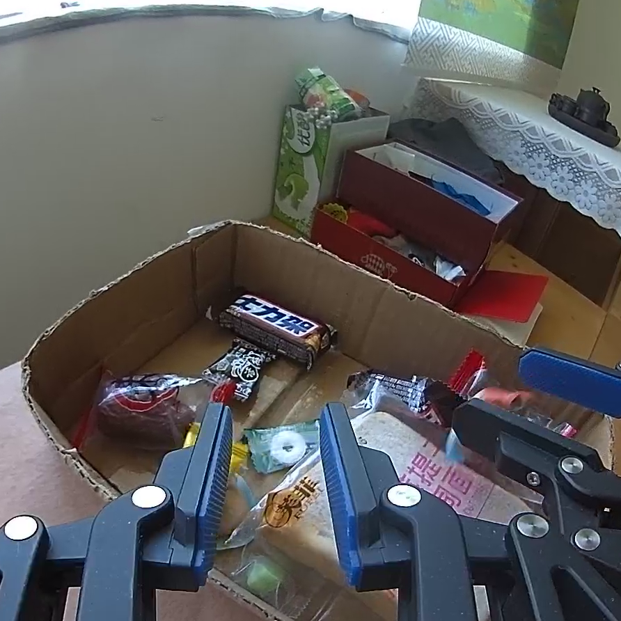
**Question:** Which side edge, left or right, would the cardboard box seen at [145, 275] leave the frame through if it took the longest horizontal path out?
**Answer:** right

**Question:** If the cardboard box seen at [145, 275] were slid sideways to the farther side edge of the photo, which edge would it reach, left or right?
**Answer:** right

